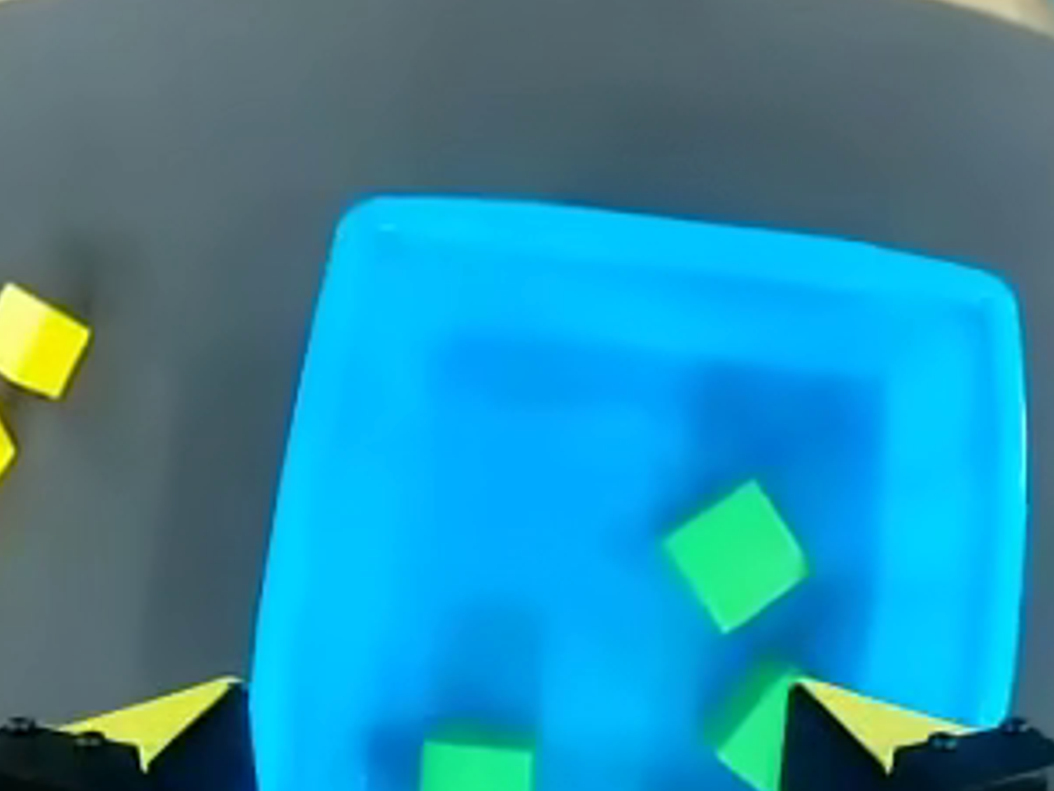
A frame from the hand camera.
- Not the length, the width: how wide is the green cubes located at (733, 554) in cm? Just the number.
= 3.0
